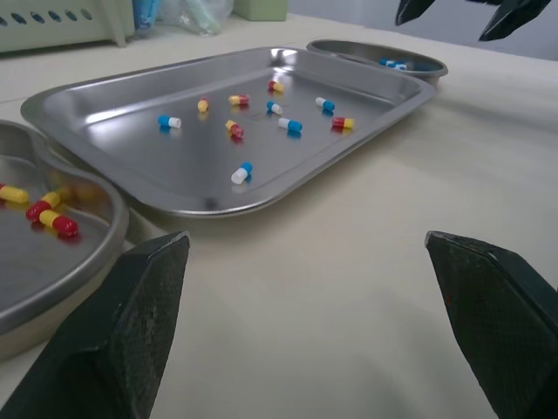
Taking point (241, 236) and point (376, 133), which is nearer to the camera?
point (241, 236)

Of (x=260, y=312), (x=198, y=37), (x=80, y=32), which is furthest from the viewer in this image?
(x=198, y=37)

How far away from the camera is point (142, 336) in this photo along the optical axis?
0.218 ft

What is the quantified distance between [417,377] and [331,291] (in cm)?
4.3

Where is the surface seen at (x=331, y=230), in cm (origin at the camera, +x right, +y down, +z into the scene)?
(2.5, 1.1, 17.0)

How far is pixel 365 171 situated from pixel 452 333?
4.82 inches

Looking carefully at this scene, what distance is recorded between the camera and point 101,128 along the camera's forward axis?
0.825ft

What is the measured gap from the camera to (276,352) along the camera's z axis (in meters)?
0.116

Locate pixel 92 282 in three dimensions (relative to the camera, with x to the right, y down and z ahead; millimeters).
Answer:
(-64, 25, 116)

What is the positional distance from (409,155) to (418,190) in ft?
0.152

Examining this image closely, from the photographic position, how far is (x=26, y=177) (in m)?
0.185

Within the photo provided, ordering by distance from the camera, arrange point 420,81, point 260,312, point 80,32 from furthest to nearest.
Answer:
1. point 80,32
2. point 420,81
3. point 260,312

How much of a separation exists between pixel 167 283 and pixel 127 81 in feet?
0.840

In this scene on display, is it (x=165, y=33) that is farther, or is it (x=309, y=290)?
(x=165, y=33)

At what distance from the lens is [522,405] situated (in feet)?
0.206

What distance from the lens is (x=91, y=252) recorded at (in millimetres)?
117

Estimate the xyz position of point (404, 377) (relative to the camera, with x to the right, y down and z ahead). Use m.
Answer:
(0.040, 0.055, 0.110)

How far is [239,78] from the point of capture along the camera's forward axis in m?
0.372

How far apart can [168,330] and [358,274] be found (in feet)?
0.290

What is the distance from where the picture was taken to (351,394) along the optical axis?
0.349ft

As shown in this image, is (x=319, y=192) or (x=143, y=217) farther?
(x=319, y=192)

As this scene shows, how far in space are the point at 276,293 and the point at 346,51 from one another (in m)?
0.437

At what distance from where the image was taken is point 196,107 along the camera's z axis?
0.300 meters
